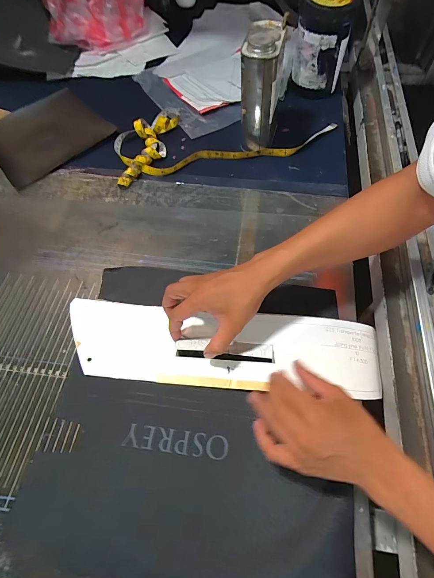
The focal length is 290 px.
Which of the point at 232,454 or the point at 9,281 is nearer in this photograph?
the point at 232,454

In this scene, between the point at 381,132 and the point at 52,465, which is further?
the point at 381,132

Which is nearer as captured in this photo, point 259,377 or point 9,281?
point 259,377

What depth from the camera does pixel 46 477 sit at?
36.0 cm

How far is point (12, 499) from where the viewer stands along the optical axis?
35.5 centimetres

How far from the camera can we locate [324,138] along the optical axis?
22.19 inches

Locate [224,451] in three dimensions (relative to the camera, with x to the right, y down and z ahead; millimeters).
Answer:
(12, 192, 354)

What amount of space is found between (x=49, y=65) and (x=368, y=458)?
3.240 ft

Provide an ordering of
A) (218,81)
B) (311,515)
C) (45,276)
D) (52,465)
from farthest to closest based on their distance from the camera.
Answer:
(218,81) > (45,276) > (52,465) > (311,515)

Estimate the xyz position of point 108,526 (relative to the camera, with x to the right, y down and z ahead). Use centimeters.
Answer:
(-11.3, 25.4, 33.5)

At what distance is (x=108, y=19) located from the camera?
2.167ft

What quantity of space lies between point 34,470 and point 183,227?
1.227 ft

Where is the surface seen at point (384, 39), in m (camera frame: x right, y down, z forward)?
(0.422, -0.631, 0.658)

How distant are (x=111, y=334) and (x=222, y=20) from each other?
891mm

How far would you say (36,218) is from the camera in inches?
20.70

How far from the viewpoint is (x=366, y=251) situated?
1.126ft

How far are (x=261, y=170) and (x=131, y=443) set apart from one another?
0.489m

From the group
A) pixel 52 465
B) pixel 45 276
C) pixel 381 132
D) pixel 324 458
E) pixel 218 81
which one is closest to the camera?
pixel 324 458

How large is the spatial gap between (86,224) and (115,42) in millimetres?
520

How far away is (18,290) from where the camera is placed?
0.471m

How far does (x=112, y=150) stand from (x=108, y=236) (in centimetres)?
19.5

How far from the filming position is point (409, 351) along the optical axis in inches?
14.78

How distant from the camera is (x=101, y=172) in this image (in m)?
0.565
